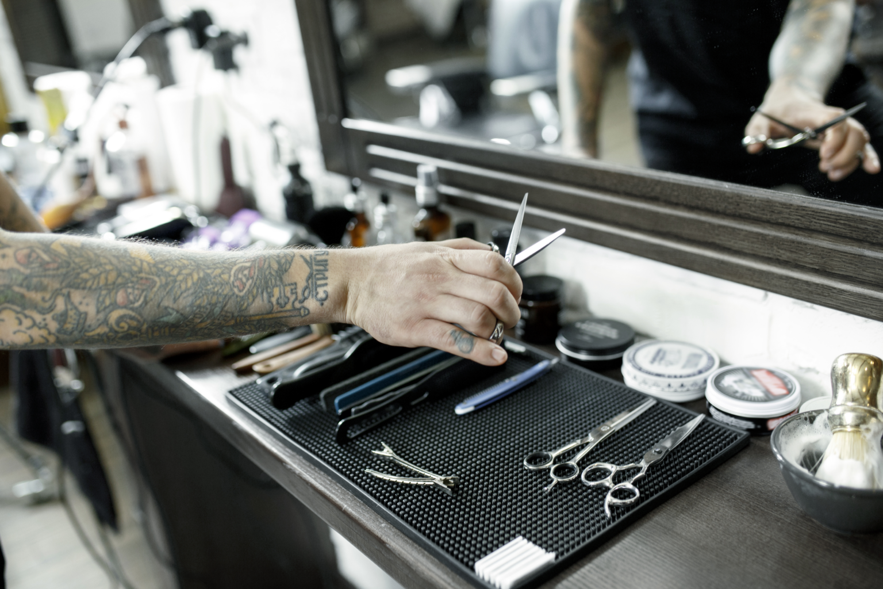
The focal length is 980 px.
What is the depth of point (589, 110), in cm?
134.0
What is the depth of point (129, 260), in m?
0.92
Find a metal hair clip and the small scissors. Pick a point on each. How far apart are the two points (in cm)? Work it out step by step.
Metal hair clip: at (409, 480), depth ≈ 90.3 cm
Small scissors: at (519, 256), depth ≈ 93.7 cm
Difference across the image ≈ 23.4 cm
Depth difference = 93.7 - 90.3 = 3.4 cm
Distance = sqrt(difference across the image^2 + depth difference^2) = sqrt(23.4^2 + 3.4^2) = 23.6 cm
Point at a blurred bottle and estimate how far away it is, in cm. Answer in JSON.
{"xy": [123, 166], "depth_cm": 183.6}
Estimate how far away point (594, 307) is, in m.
1.21
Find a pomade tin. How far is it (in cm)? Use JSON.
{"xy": [752, 397], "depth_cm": 94.9}
